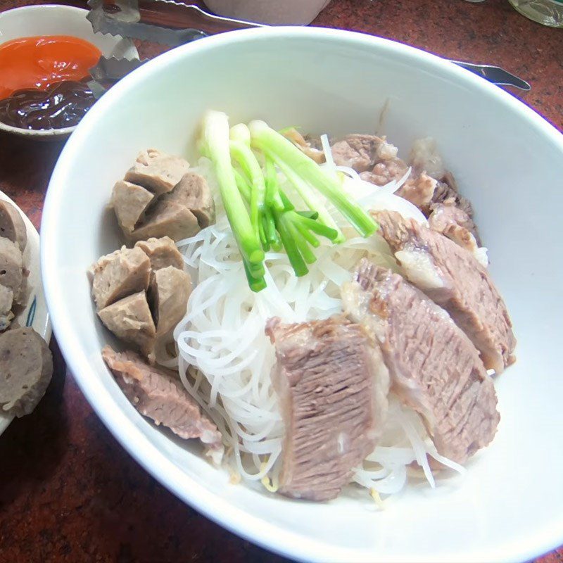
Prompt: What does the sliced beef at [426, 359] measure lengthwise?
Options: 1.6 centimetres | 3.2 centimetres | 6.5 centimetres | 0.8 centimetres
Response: 6.5 centimetres

